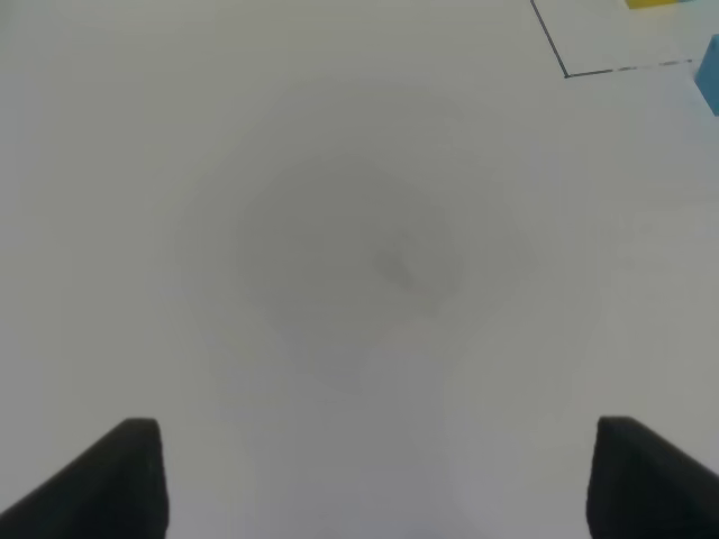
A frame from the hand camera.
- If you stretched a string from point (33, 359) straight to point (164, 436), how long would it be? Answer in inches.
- 3.9 inches
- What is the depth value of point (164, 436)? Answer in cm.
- 36.8 centimeters
